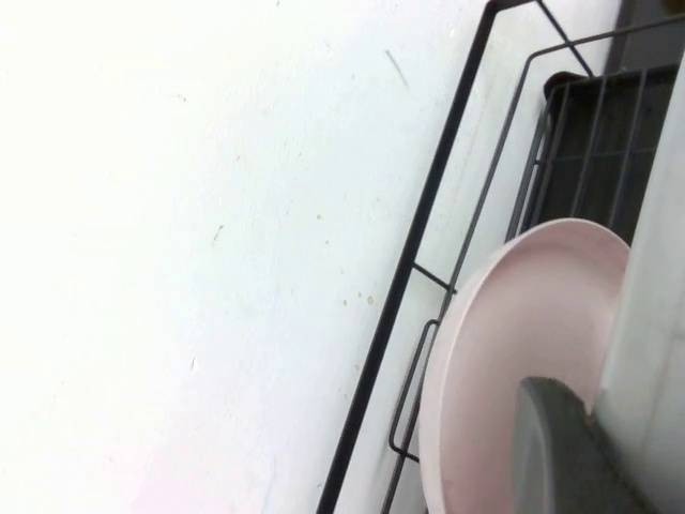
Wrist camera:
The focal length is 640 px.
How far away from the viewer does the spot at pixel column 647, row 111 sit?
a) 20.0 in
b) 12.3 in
a
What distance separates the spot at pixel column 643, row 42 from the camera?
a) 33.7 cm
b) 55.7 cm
b
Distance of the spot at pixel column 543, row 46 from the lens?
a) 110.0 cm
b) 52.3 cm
b
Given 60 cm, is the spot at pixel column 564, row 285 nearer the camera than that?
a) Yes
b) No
a
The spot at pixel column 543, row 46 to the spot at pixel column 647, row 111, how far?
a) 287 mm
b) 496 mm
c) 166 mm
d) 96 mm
d
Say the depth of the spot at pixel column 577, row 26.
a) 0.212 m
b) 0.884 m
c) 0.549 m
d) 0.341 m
c
